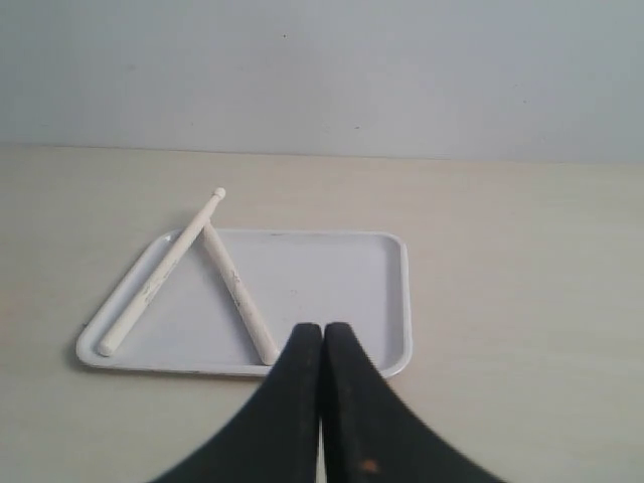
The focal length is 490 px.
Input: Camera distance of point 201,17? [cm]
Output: 66.0cm
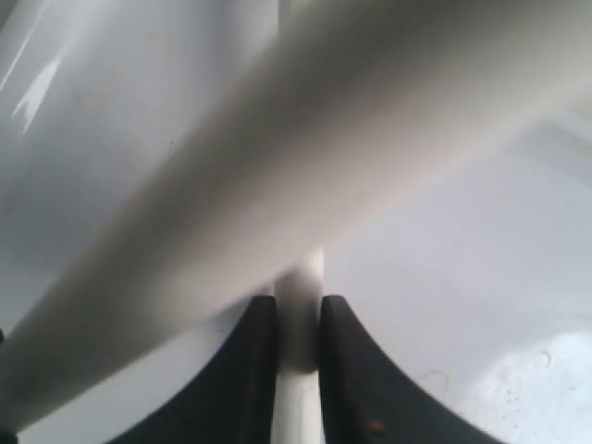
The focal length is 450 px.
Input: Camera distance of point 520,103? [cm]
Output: 16.0cm
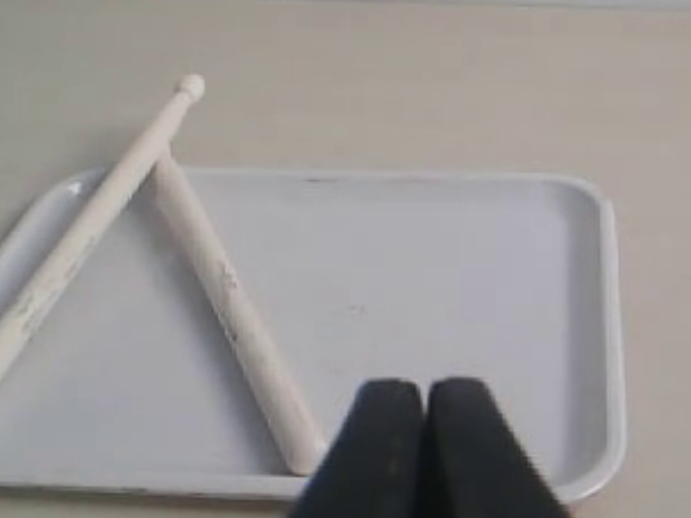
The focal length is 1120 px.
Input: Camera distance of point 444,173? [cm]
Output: 52.2cm
